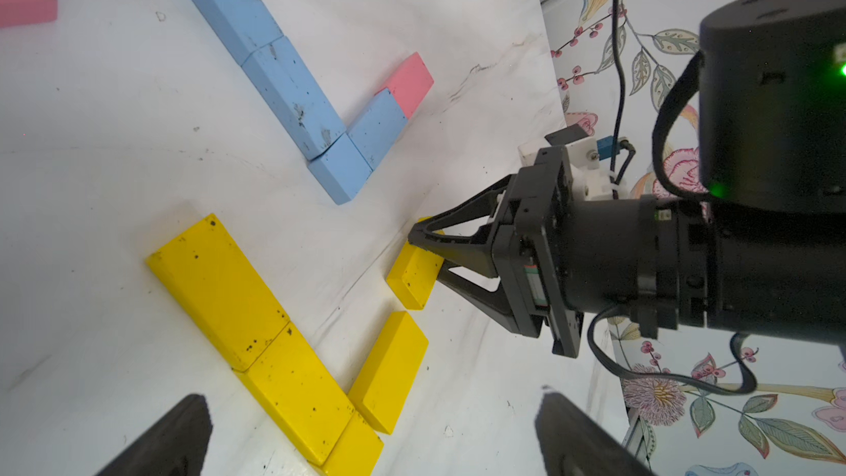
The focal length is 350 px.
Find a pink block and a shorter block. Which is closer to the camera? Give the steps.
Pink block: pixel (407, 80), depth ~ 27.0 cm
Shorter block: pixel (388, 373), depth ~ 20.4 cm
Comparison: 20.4 < 27.0
Answer: shorter block
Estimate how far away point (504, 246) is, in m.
0.156
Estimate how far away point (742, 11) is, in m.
0.103
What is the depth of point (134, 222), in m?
0.143
